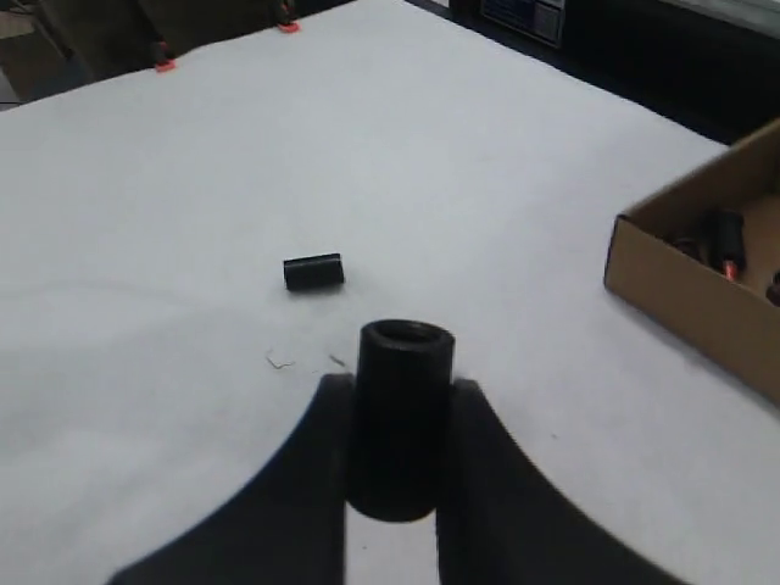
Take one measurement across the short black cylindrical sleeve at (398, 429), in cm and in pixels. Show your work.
Physical span ≈ 3.7 cm
Edges: (389, 522), (410, 321)
Span in pixels = √((410 - 389)² + (522 - 321)²) = 202 px
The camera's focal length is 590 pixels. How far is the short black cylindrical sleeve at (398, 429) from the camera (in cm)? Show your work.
Distance = focal length × physical span / span in pixels = 590 × 3.7 / 202 = 10.8 cm
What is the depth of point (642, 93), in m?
0.527
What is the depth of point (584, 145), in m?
0.440
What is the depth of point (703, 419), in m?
0.271
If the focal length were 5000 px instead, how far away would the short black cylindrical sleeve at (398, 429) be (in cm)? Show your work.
Distance = focal length × physical span / span in pixels = 5000 × 3.7 / 202 = 91.6 cm
